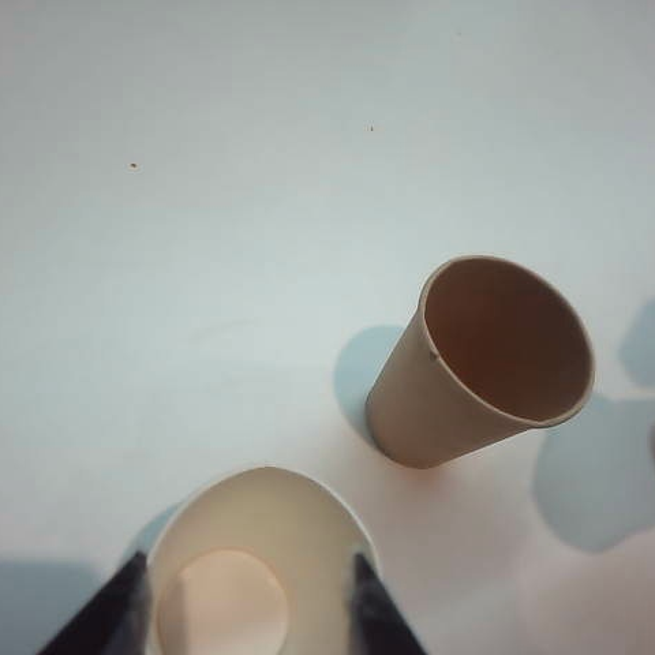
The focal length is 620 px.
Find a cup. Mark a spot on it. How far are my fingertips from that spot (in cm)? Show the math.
Where the fingertips would meet: at (248, 577), depth ~ 9.5 cm
Cup: at (490, 362), depth ~ 29.8 cm
Ahead = object depth - fingertip depth = 29.8 - 9.5 = 20.3 cm
Right of the fingertips ~ 9.6 cm
Down from the fingertips ~ -2.2 cm
Distance = sqrt(ahead**2 + right**2 + down**2) = sqrt(20.3**2 + 9.6**2 + (-2.2)**2) = 22.6 cm
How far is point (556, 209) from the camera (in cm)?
43.5
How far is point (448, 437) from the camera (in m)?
0.257
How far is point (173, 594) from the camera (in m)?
0.253
